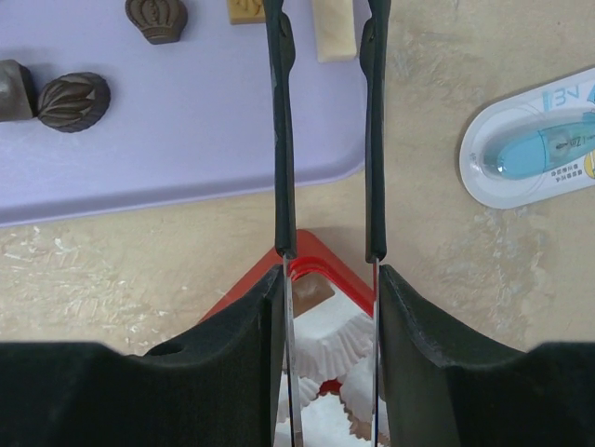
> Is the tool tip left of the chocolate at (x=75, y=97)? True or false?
False
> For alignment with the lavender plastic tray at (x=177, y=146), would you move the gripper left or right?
Left
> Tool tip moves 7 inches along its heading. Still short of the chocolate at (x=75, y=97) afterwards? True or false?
False
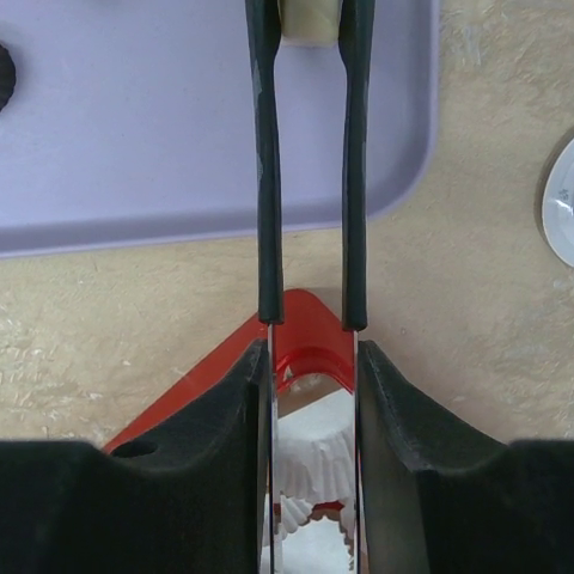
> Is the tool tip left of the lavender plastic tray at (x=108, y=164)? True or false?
False
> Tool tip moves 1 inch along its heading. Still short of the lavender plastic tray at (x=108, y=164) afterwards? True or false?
True
